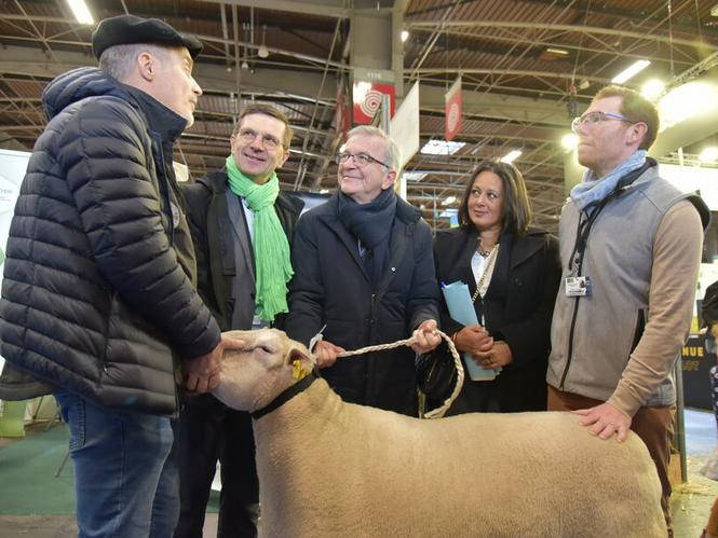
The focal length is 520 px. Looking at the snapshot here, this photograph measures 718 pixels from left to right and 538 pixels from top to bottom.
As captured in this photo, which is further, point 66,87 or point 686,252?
point 686,252

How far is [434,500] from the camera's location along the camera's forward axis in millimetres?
1545

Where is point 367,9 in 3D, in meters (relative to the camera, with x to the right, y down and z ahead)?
(0.13, -4.03, 8.07)

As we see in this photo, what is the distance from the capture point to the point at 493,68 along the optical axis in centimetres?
1122

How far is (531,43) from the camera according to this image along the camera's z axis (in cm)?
1003

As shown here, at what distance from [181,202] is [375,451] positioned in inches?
42.4

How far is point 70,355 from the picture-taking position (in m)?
1.27

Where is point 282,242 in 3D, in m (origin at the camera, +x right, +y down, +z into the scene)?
(-0.33, -0.12, 2.23)

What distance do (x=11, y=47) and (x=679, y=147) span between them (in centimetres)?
1228

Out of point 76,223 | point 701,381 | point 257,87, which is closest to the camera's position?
point 76,223

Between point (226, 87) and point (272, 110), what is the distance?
959cm

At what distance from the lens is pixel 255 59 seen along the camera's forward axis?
10.9m

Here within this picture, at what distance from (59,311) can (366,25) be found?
784cm

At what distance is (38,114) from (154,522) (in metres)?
15.0

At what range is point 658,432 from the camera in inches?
74.5

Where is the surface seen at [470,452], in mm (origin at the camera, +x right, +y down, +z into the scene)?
(349, 577, 1643)

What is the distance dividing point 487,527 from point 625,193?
52.3 inches

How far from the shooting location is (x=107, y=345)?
133 cm

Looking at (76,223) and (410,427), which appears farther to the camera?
(410,427)

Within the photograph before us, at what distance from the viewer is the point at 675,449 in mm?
4817

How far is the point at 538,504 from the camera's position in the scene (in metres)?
1.58

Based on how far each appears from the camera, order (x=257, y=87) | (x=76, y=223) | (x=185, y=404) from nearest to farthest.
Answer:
(x=76, y=223) < (x=185, y=404) < (x=257, y=87)

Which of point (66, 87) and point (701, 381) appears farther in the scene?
point (701, 381)
